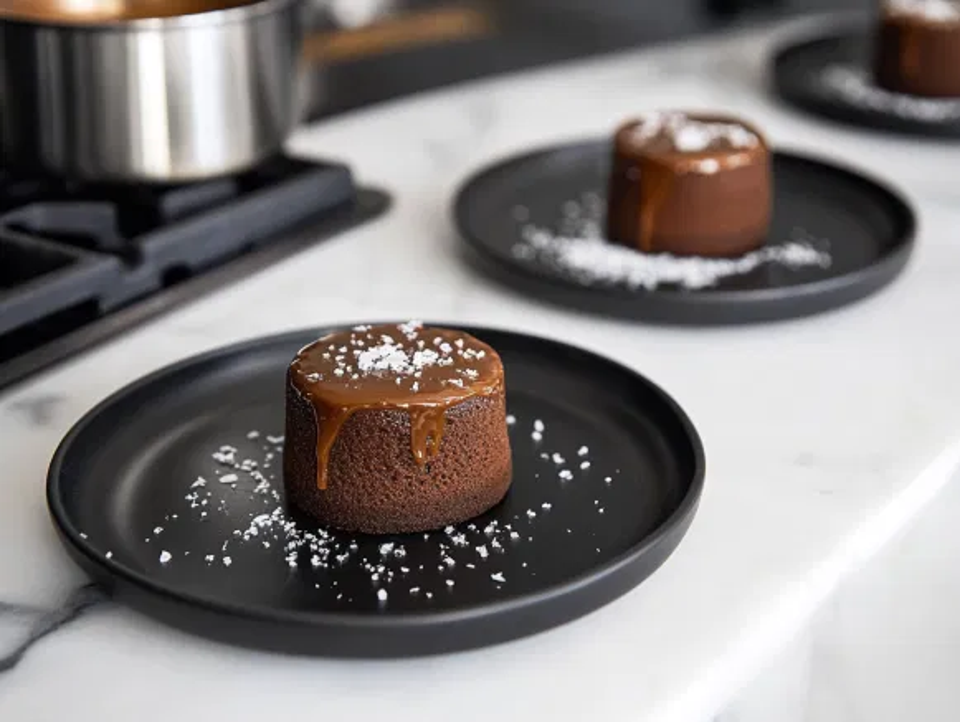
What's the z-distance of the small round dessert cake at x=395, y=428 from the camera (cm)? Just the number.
67.6

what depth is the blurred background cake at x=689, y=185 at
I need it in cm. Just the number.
89.0

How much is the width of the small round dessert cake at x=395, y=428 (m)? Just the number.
0.073

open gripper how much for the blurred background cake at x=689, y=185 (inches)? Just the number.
2.8

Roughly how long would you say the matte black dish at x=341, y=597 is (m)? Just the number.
0.214

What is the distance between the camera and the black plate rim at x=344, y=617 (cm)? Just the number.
61.6

